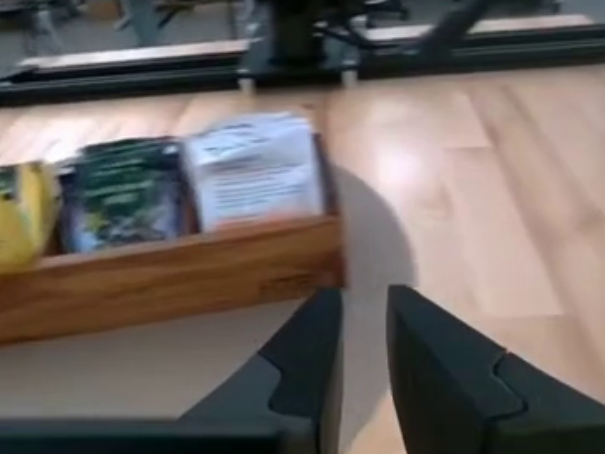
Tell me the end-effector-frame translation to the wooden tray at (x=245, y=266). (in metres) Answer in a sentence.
Go 0.047 m to the left, 0.067 m down and 0.167 m forward.

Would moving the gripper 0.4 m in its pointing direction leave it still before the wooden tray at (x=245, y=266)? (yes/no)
No

